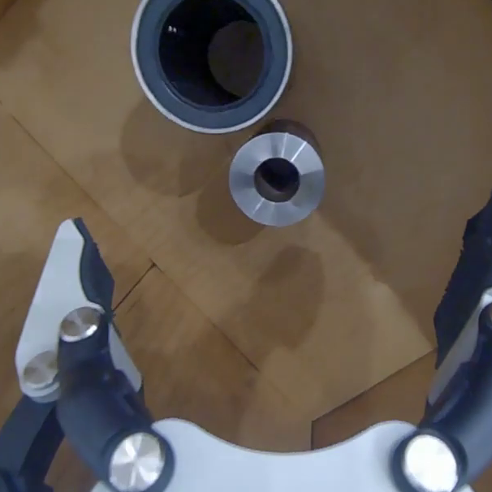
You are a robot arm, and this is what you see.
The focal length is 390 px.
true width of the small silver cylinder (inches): 1.5
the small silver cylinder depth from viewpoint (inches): 6.2
